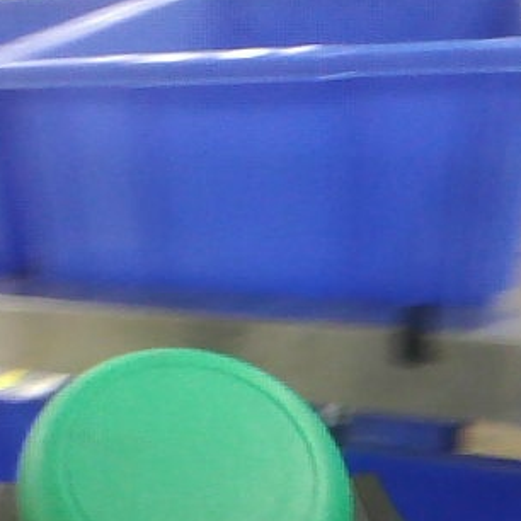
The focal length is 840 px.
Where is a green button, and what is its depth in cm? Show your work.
Location: (188, 504)
Edges: (19, 498), (349, 498)
Size in pixels = 349 - 19 = 330 px
Actual size ≈ 3.6 cm
Distance = focal length * actual size / size in pixels = 840 * 3.6 / 330 = 9.2 cm
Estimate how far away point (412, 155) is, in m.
0.492
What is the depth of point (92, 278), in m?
0.610
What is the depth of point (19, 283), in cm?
62.5
